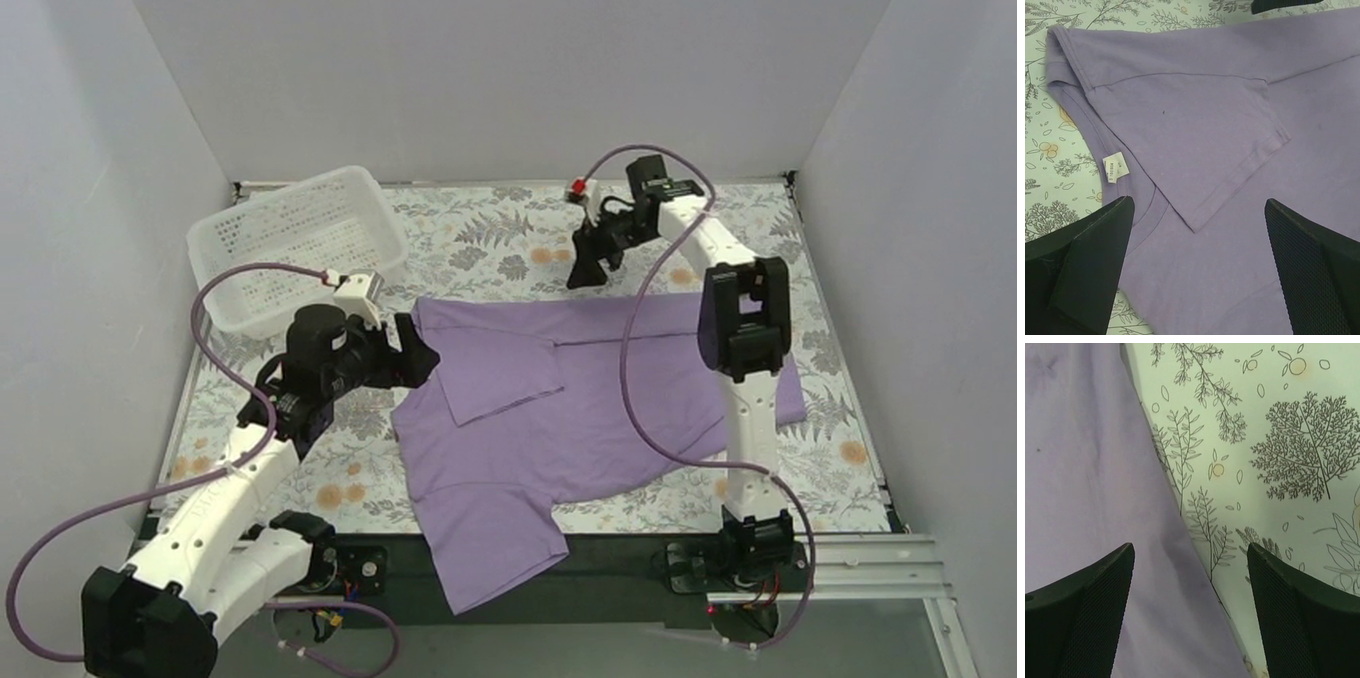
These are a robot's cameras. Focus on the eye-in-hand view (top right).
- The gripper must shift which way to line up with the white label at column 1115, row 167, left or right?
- left
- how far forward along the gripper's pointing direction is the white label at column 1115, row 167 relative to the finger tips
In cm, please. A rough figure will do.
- 10 cm
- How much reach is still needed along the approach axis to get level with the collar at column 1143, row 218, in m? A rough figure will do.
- 0.07 m
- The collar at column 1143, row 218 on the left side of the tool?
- yes
